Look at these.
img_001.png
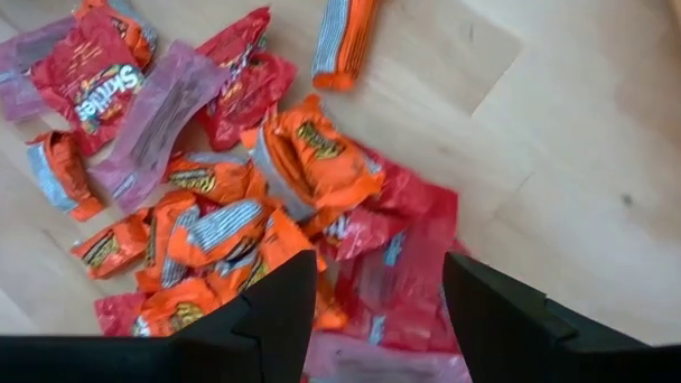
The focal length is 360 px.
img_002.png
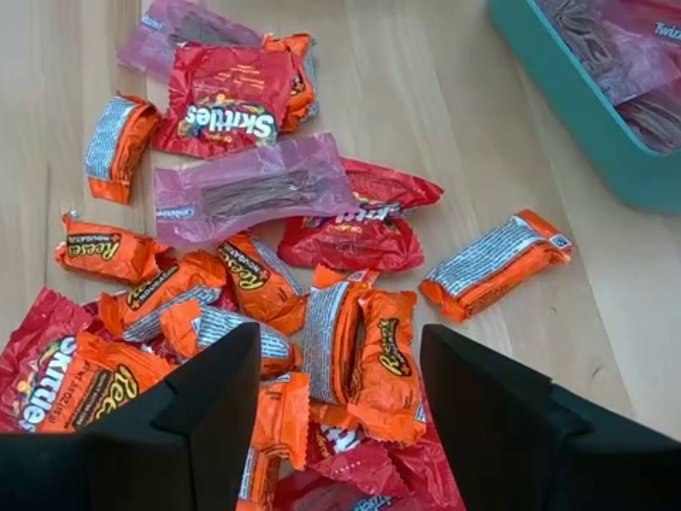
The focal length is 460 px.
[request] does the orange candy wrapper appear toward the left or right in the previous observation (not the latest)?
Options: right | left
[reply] left
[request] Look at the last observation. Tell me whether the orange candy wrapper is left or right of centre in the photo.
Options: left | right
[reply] right
